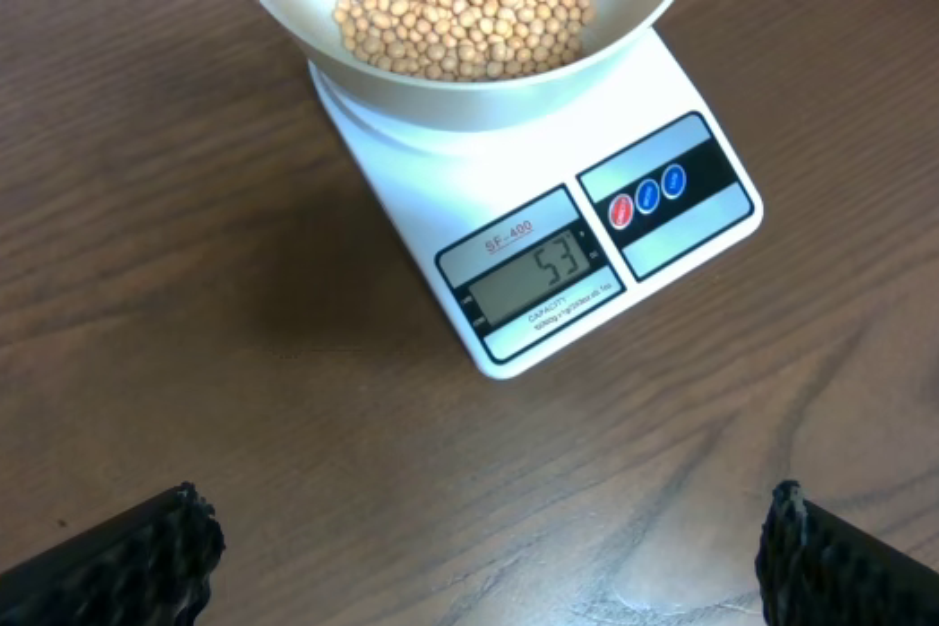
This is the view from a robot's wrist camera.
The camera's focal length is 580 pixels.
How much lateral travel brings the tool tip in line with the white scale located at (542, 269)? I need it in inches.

It comes to 0.8 inches to the right.

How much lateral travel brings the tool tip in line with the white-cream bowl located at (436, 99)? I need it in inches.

It comes to 0.7 inches to the left.

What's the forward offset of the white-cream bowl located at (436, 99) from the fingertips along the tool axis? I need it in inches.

The white-cream bowl located at (436, 99): 5.1 inches.

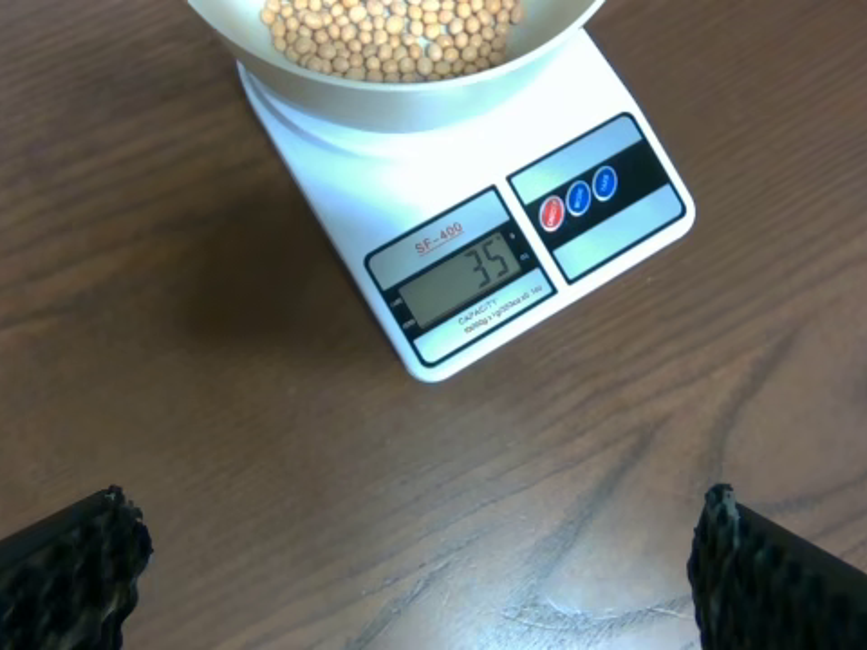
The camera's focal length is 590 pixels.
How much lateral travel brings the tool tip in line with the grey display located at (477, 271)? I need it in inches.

It comes to 0.9 inches to the right.

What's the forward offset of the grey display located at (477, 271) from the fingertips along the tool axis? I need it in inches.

The grey display located at (477, 271): 6.6 inches.

